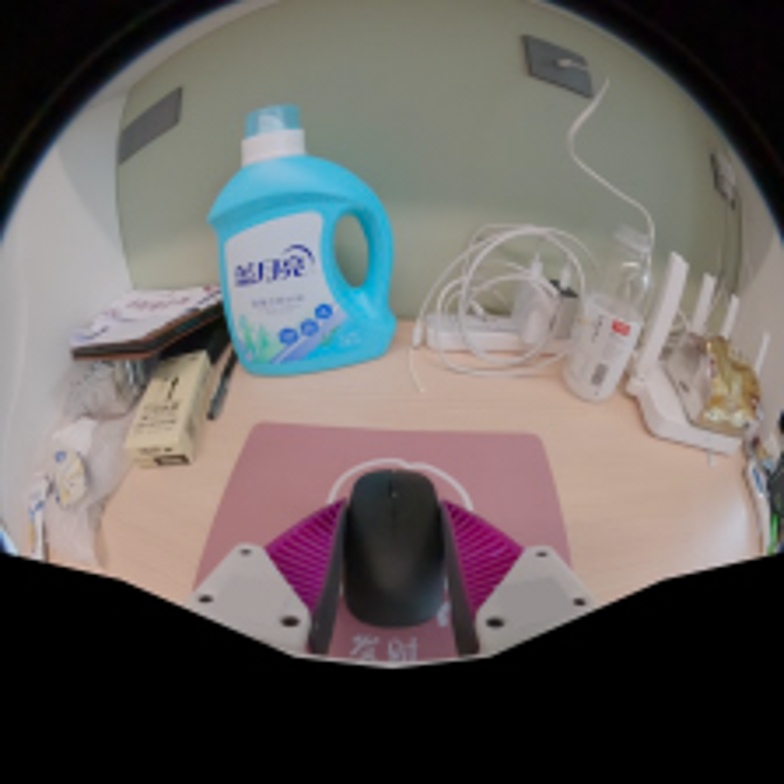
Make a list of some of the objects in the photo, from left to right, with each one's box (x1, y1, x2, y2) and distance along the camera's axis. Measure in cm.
beige box: [126, 350, 214, 469]; 21.8 cm
pink mouse pad: [192, 424, 570, 662]; 22.6 cm
blue detergent bottle: [206, 105, 396, 374]; 26.7 cm
white cable: [413, 224, 595, 378]; 35.4 cm
white power strip: [427, 315, 570, 354]; 33.3 cm
clear plastic bottle: [564, 228, 651, 402]; 22.5 cm

